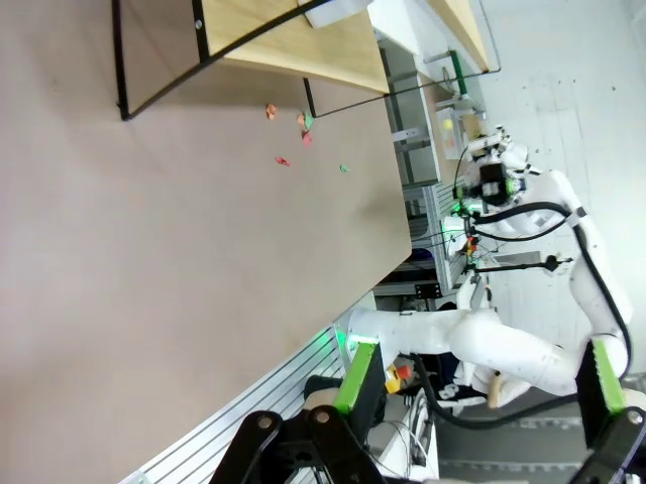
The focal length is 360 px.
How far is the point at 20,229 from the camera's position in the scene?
262mm

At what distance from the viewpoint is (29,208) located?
274 millimetres

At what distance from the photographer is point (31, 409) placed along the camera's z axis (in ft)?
0.81

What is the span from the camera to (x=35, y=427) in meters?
0.24

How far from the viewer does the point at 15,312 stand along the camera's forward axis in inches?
9.84

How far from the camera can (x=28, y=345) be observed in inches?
10.22

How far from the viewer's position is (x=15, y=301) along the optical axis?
0.25m
